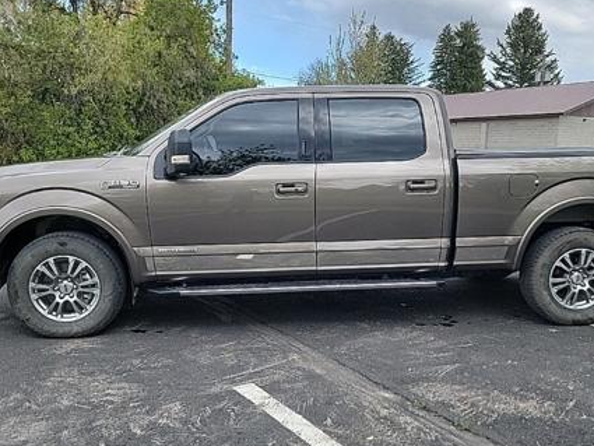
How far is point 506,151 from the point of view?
529 centimetres

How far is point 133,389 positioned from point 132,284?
4.39ft

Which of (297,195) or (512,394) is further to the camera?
(297,195)

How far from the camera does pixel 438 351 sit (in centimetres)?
466

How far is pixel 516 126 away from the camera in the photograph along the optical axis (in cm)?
3360

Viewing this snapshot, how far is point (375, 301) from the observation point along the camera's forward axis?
6.15 meters

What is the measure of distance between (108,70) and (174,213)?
16570mm

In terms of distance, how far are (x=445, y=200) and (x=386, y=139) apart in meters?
0.70

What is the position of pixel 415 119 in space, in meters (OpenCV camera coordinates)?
(1.00, -0.87, 5.25)

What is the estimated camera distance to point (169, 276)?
199 inches

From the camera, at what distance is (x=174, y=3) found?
22732 mm

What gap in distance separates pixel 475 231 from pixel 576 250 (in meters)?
0.91

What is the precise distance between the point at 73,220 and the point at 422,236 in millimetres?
2853

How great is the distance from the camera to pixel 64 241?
4989mm

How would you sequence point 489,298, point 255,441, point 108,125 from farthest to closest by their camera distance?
point 108,125, point 489,298, point 255,441

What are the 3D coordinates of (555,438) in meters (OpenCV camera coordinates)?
(1.38, 1.15, 3.29)

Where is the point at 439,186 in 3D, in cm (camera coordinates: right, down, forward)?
(117, -30, 510)

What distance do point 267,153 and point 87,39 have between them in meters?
16.9

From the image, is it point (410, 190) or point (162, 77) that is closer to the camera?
point (410, 190)

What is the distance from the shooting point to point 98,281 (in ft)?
16.4

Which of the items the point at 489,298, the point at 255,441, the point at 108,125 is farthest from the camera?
the point at 108,125

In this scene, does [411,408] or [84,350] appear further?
[84,350]

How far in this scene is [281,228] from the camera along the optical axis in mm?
5032
